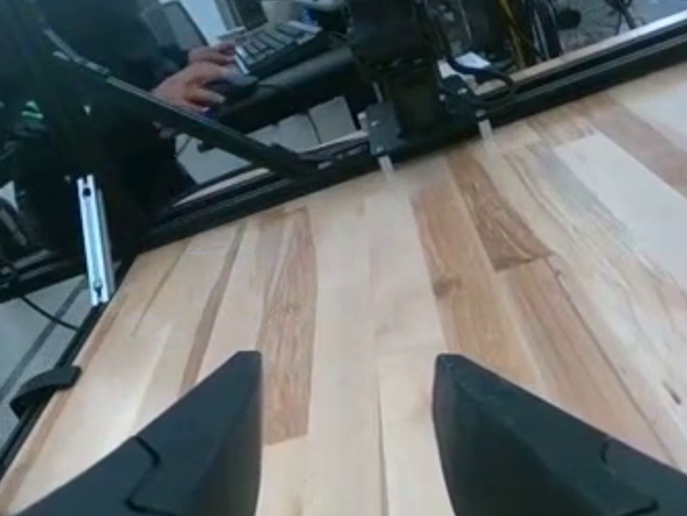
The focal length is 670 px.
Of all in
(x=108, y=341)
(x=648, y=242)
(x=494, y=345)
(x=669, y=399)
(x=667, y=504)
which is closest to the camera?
(x=667, y=504)

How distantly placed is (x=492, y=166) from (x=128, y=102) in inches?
15.47

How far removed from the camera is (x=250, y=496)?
9.3 cm

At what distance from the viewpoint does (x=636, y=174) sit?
517 millimetres

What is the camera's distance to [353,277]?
52.8 centimetres

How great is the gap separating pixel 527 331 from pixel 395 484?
0.411 feet

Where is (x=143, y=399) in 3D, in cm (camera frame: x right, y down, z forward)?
(-14.4, 10.1, 47.2)

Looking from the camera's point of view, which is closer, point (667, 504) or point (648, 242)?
point (667, 504)

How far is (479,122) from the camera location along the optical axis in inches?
27.64

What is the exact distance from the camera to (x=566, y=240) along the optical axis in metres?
0.468

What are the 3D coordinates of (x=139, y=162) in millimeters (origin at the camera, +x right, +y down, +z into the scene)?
(-247, -116, 795)

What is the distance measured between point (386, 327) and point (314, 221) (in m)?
0.237

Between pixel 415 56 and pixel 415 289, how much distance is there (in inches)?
12.06

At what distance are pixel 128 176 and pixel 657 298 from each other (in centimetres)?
59.9

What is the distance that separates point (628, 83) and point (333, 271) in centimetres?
37.4

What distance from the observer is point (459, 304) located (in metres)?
0.444

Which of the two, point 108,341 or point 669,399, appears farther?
point 108,341

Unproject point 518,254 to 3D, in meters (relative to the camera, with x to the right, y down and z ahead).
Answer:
(0.119, -0.002, 0.472)

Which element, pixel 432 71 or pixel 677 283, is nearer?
pixel 677 283

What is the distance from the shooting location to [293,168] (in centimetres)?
74.2

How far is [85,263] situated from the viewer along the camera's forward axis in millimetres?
768

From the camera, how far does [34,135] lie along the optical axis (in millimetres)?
795

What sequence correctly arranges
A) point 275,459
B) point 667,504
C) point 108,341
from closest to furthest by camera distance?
point 667,504, point 275,459, point 108,341
